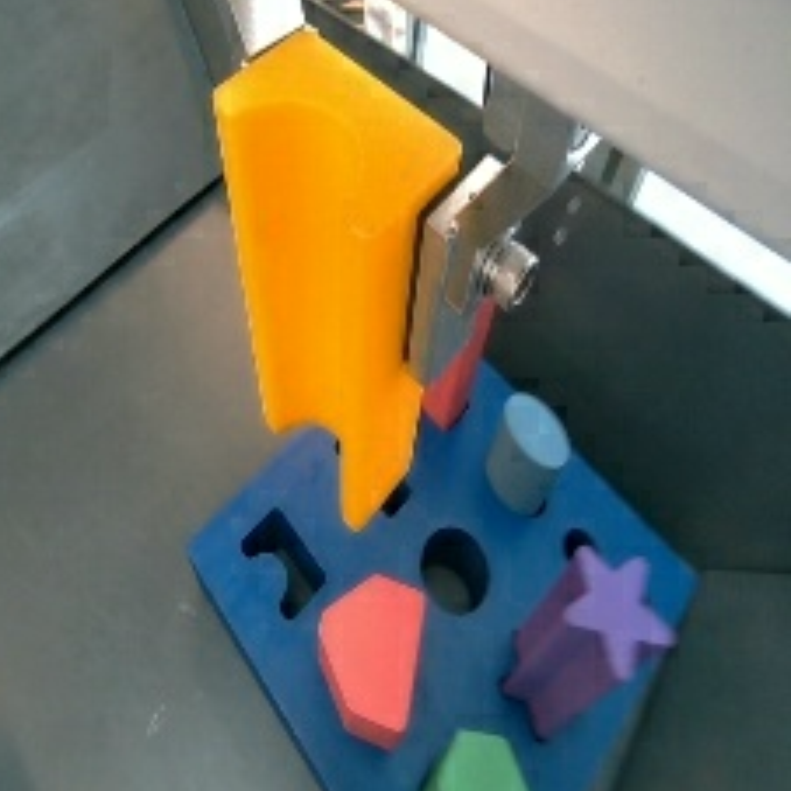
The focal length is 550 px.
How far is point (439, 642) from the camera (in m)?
0.321
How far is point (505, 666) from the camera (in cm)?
31.5
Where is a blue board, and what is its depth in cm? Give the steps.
Position in the image: (467, 659)
Opposite edges: (305, 756), (592, 469)
Size in the image = √((592 − 305)² + (756 − 469)²) = 406 px
Physical size ≈ 23.3 cm
Depth = focal length × physical size / size in the image = 550 × 23.3 / 406 = 31.6 cm
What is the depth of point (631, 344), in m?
0.367
